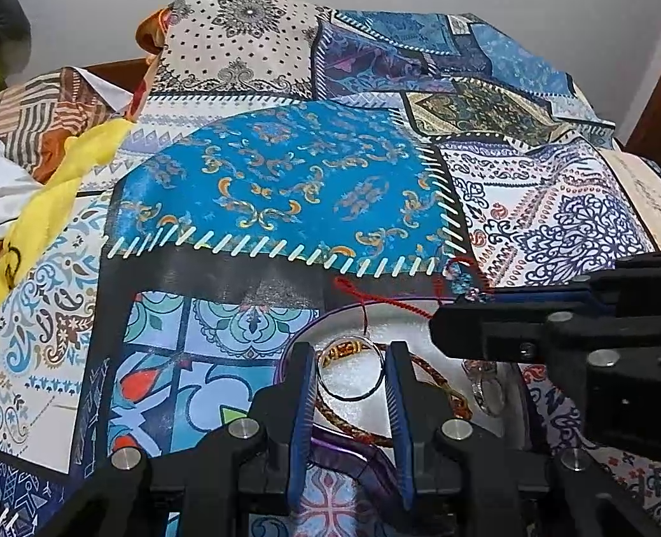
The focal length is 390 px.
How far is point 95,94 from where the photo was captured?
0.693 meters

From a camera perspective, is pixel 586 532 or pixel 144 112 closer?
pixel 586 532

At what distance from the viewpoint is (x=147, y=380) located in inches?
6.20

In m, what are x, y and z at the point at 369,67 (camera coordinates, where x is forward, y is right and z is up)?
(0.561, 0.060, 0.318)

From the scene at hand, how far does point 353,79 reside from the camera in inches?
21.32

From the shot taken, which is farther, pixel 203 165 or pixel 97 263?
pixel 203 165

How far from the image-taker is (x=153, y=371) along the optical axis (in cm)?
16.1

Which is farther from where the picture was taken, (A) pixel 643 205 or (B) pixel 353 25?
(B) pixel 353 25

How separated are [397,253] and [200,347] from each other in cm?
12.5

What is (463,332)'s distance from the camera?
12.2 centimetres

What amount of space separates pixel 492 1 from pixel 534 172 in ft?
4.634

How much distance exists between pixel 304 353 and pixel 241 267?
97 millimetres

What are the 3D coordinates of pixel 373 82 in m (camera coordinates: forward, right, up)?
(0.550, 0.064, 0.285)

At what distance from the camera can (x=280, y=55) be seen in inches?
18.44

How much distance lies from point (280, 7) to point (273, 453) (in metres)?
0.599

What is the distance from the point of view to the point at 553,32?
51.27 inches

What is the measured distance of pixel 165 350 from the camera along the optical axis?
167mm

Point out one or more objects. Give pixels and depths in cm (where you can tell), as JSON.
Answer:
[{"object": "braided brown bracelet", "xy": [434, 375]}, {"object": "patchwork bedspread", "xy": [288, 184], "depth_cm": 25.5}, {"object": "thin dark bangle", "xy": [352, 375]}]
